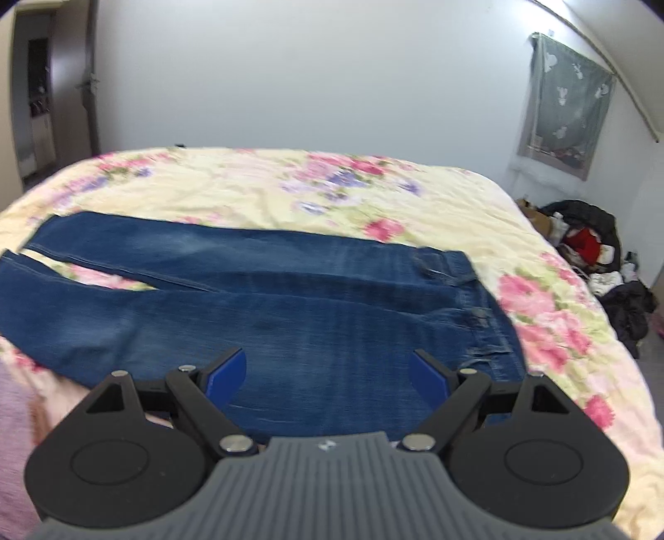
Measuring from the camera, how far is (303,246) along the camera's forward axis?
0.56 m

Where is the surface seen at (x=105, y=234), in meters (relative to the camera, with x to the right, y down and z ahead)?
(-0.485, -0.097, 0.545)

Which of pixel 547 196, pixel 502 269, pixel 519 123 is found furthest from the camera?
pixel 547 196

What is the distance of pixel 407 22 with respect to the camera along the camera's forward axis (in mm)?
1468

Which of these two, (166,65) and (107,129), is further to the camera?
(107,129)

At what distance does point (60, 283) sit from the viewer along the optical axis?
38.9cm

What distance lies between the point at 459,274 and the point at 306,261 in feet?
0.84

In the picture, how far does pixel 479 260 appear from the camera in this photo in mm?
568

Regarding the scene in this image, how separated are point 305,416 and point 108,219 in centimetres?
63.6

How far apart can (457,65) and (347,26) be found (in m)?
0.78

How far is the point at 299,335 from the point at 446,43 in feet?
7.09

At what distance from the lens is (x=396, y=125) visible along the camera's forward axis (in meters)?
1.90

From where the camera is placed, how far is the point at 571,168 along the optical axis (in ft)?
6.21

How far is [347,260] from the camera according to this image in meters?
0.53

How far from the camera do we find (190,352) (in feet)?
1.15

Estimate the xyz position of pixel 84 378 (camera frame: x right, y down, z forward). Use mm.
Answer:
(-303, 124, 285)

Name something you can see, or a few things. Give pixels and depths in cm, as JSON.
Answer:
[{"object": "yellow floral cover", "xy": [290, 191], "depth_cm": 75.3}, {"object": "jeans", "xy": [290, 299], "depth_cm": 40.8}, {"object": "waistband", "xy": [481, 307], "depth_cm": 42.6}]

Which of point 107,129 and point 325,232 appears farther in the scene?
point 107,129
